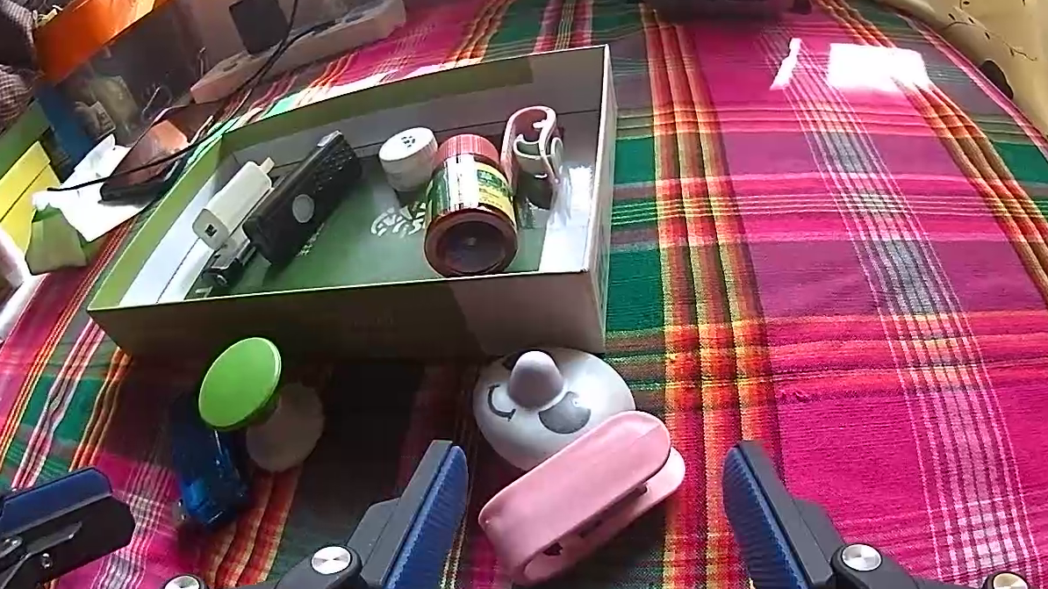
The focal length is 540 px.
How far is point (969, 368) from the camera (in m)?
0.136
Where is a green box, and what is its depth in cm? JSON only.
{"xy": [348, 311], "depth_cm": 15.3}
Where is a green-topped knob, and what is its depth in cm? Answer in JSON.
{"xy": [239, 383], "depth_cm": 13.7}
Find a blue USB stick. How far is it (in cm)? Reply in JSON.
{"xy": [208, 461], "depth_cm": 14.1}
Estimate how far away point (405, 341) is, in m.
0.163
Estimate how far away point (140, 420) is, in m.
0.173
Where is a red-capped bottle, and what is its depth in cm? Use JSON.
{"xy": [470, 206], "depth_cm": 16.6}
